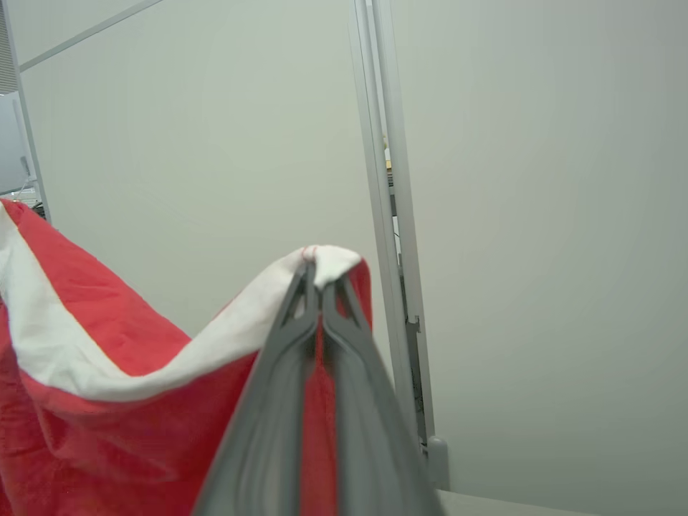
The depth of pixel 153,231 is 90.2 cm.
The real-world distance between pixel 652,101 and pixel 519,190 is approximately 21.8 cm.
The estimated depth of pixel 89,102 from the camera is 90.0 cm.
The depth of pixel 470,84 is 59.9 cm.
